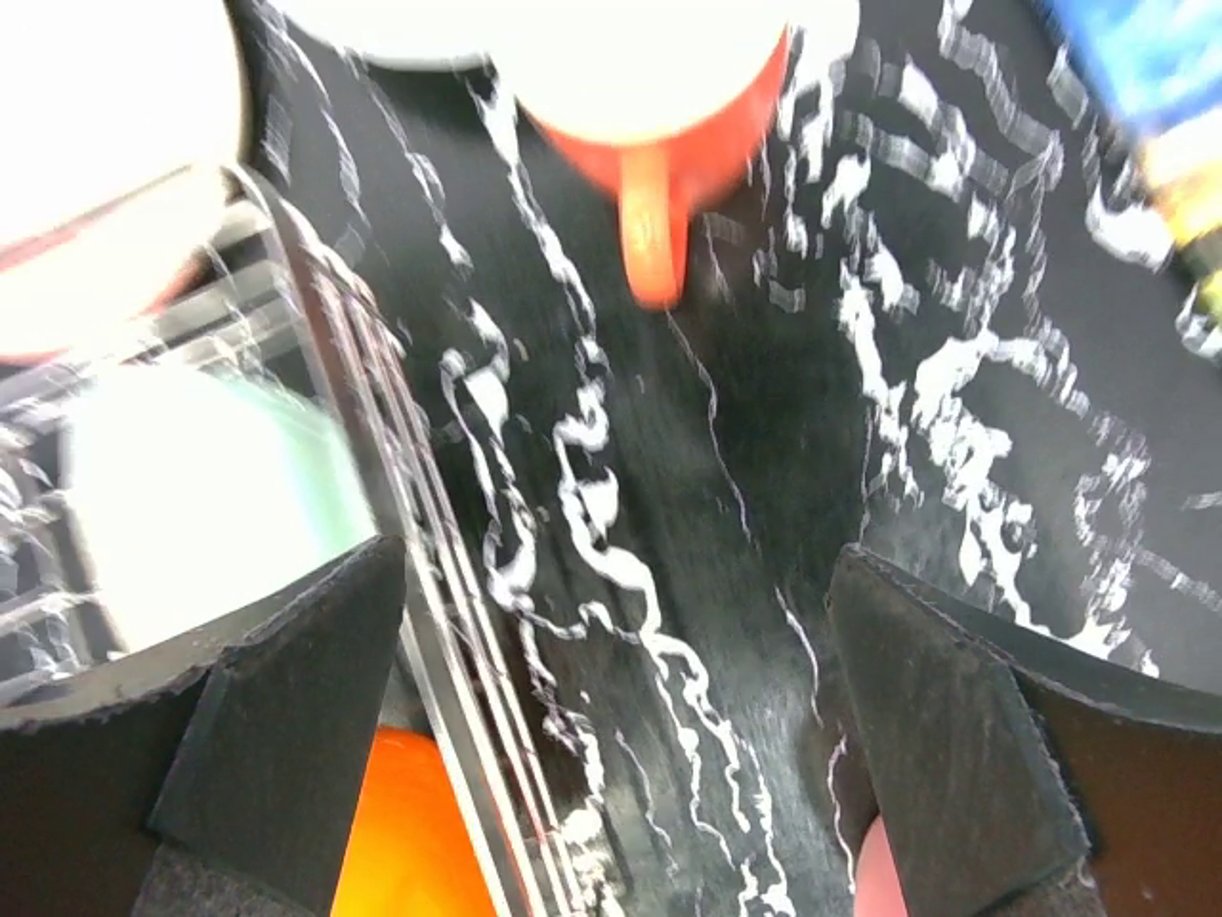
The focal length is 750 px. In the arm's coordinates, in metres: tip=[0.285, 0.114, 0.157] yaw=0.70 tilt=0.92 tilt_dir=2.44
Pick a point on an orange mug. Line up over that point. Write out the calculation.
Orange mug: pixel (655, 104)
Where the gripper would land: (694, 526)
Gap right in the picture ≈ 0.005 m (measured parallel to the ground, though from here the point appears left of the landing spot)
Gap up in the picture ≈ 0.111 m
Picture right, in the arm's axes = (cos(yaw), sin(yaw)) = (cos(0.70), sin(0.70)) = (0.765, 0.644)
Picture up, in the arm's axes = (-sin(yaw), cos(yaw)) = (-0.644, 0.765)
Move = gap right * picture right + gap up * picture up = 0.005 * (0.765, 0.644) + 0.111 * (-0.644, 0.765) = (-0.068, 0.088) m
Target = tip + move = (0.285, 0.114) + (-0.068, 0.088) = (0.217, 0.202) m
Length of the move = sqrt((-0.068)^2 + 0.088^2) = 0.111 m
Lined up to begin with (within 0.02 m)? 0.111 >= 0.02, so no
